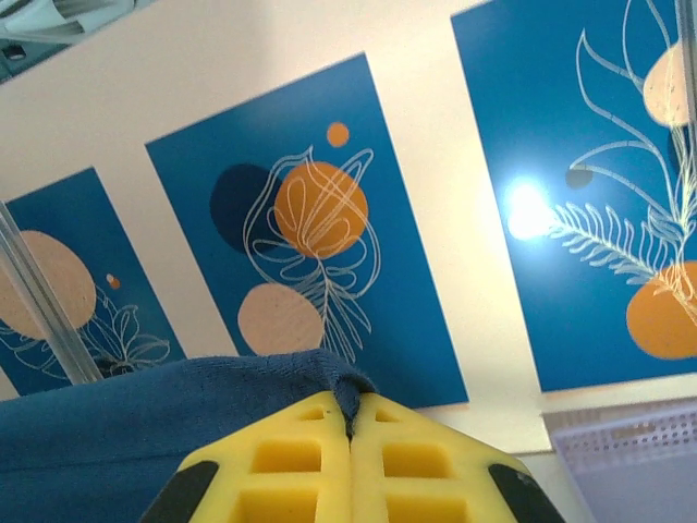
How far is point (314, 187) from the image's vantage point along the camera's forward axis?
69.6 centimetres

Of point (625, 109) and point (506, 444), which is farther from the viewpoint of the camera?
point (506, 444)

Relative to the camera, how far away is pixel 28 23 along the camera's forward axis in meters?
0.70

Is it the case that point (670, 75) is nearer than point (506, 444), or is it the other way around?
point (670, 75)

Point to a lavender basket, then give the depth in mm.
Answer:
[637,441], 687 mm

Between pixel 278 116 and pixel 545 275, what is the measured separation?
0.48 metres

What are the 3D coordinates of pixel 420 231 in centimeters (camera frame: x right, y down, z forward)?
(11.9, -4.8, 68.2)

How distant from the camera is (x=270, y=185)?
71.3cm

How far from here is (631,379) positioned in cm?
69.1

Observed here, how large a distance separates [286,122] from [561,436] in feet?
2.21

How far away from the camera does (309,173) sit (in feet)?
2.26

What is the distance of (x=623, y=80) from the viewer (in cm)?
54.6

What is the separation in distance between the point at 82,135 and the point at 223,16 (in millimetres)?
348

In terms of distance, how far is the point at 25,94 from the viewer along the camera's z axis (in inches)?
29.75

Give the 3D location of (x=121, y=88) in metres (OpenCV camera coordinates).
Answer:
(-0.376, -0.289, 0.709)

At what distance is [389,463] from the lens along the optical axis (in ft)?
0.23

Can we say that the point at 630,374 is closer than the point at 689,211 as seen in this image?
No

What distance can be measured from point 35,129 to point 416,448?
0.95 m
